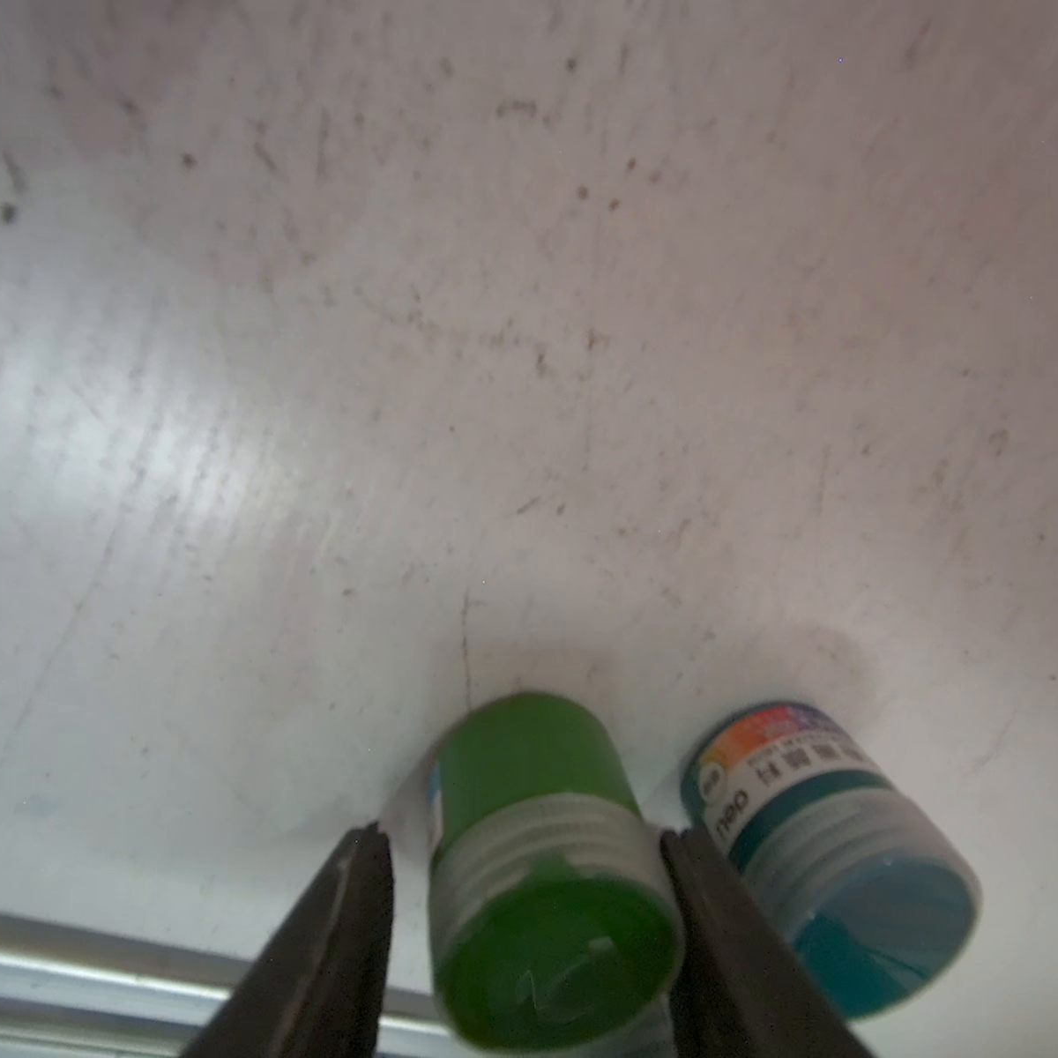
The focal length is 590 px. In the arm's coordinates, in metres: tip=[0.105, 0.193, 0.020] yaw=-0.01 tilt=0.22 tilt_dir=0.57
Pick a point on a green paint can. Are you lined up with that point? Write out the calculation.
Green paint can: at (557, 927)
Where the gripper would land: (541, 865)
Offset right in the picture ≈ -0.001 m
Offset up in the picture ≈ 0.011 m (measured parallel to the ground, though from here the point appears below the landing spot)
Picture right, in the arm's axes = (cos(yaw), sin(yaw)) = (cos(-0.01), sin(-0.01)) = (1.000, -0.010)
Picture up, in the arm's axes = (-sin(yaw), cos(yaw)) = (0.010, 1.000)
Move = offset right * picture right + offset up * picture up = -0.001 * (1.000, -0.010) + 0.011 * (0.010, 1.000) = (-0.001, 0.011) m
Goal = tip + move = (0.105, 0.193) + (-0.001, 0.011) = (0.104, 0.204) m
Distance to move = sqrt((-0.001)^2 + 0.011^2) = 0.011 m
Lined up (within 0.02 m)? 0.011 < 0.02, so yes
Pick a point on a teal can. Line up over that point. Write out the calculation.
Teal can: at (862, 887)
Where the gripper would land: (541, 865)
Offset right in the picture ≈ 0.044 m
Offset up in the picture ≈ 0.006 m (measured parallel to the ground, though from here the point appears below the landing spot)
Picture right, in the arm's axes = (cos(yaw), sin(yaw)) = (cos(-0.01), sin(-0.01)) = (1.000, -0.010)
Picture up, in the arm's axes = (-sin(yaw), cos(yaw)) = (0.010, 1.000)
Move = offset right * picture right + offset up * picture up = 0.044 * (1.000, -0.010) + 0.006 * (0.010, 1.000) = (0.044, 0.006) m
Goal = tip + move = (0.105, 0.193) + (0.044, 0.006) = (0.149, 0.199) m
Distance to move = sqrt(0.044^2 + 0.006^2) = 0.044 m
Lined up already (within 0.02 m)? 0.044 >= 0.02, so no
